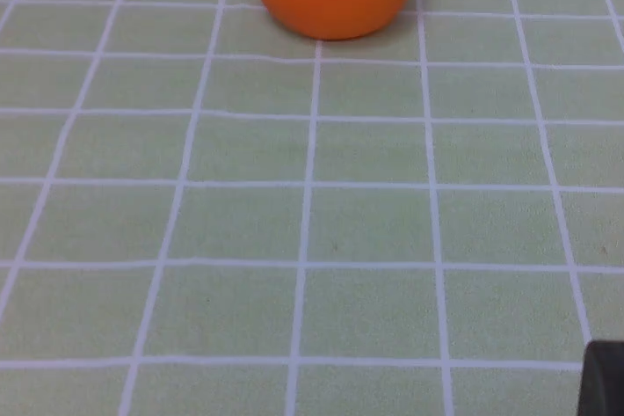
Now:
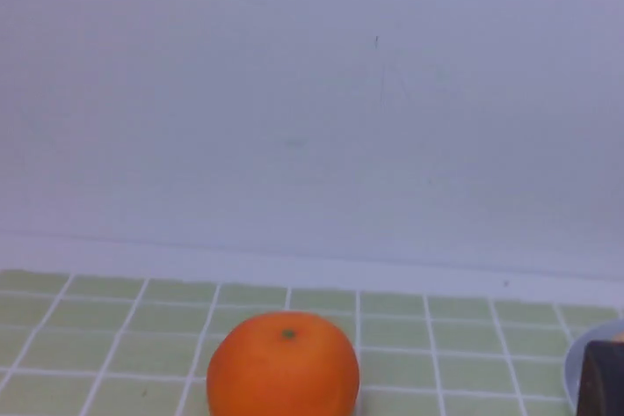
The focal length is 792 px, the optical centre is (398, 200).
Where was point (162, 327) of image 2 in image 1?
out of view
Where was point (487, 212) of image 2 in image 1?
out of view
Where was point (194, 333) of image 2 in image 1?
out of view
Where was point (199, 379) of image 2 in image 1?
out of view
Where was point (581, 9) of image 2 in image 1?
out of view
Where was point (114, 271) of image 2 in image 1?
out of view
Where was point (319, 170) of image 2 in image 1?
out of view
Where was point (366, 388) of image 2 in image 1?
out of view
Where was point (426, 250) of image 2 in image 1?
out of view
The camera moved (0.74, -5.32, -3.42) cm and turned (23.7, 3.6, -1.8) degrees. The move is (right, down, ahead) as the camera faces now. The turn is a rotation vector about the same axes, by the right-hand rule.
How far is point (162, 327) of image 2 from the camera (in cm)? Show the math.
Match in image 1: out of view, so can't triangulate
Estimated depth ≈ 50.1 cm
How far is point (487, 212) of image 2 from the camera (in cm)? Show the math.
Match in image 1: out of view, so can't triangulate
Estimated depth ≈ 60.2 cm
